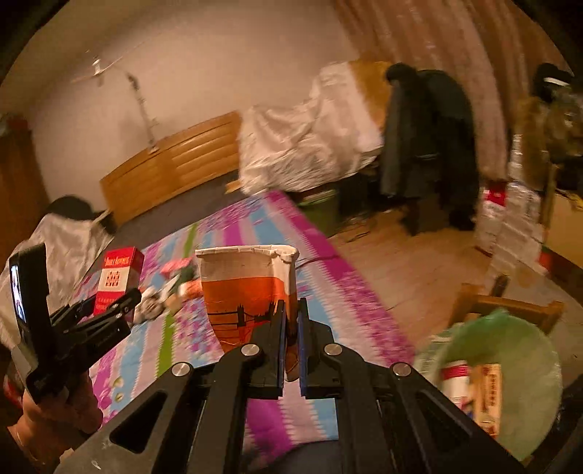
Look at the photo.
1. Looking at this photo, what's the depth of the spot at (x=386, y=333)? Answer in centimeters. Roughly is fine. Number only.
32
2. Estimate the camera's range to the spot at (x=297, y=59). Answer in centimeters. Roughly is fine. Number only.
155
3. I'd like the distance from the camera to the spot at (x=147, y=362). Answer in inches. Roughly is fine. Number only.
15
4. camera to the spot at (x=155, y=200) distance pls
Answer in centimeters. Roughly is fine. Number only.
179
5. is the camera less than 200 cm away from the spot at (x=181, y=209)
yes
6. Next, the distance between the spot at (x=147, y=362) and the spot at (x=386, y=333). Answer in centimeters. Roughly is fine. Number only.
49
